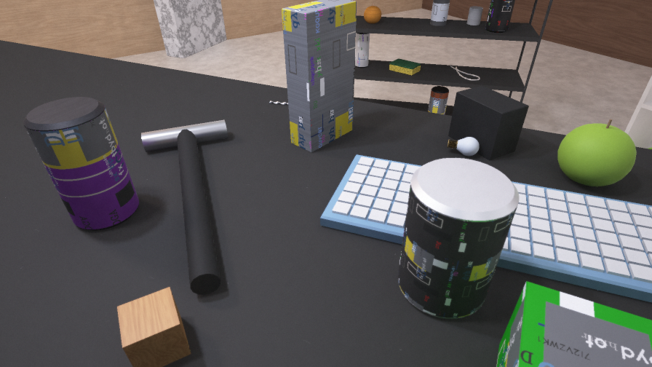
As the crow flies, the can at 454,235 to the bulb at 465,145 is 11 in.
The camera is separated from the block at 153,330 by 10 in.
Measured point to point, the hammer at 193,197 and the block at 153,330 are 6 in apart.
By my estimate, the spot at 429,314 is 12 in from the camera.
The depth at the hammer at 193,197 is 16 in.
The camera sees the bulb at 465,145 at a depth of 20 in.
The depth at the can at 454,235 is 10 in.
